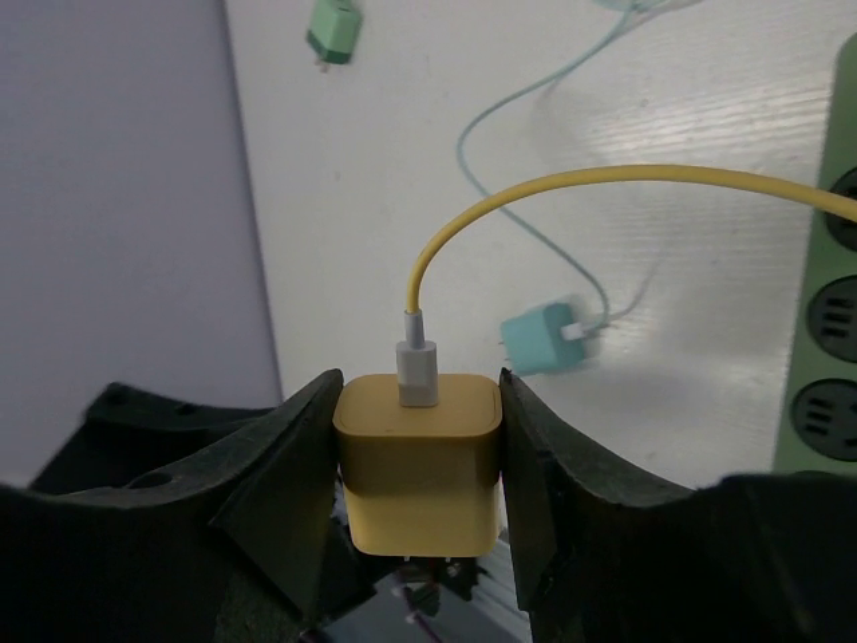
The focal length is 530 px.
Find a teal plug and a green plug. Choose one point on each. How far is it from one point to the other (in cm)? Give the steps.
Teal plug: at (542, 340), depth ≈ 34.1 cm
Green plug: at (335, 26), depth ≈ 44.7 cm
Gap in the image plane ≈ 30.7 cm
Depth gap = 44.7 − 34.1 = 10.6 cm
Straight-line distance = √(gap in the image plane² + depth gap²) = √(30.7² + 10.6²) = 32.5 cm
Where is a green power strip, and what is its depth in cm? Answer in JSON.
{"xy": [817, 441], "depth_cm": 23.2}
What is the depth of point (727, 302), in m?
0.276
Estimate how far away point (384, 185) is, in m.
0.479
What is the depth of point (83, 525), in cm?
4.5
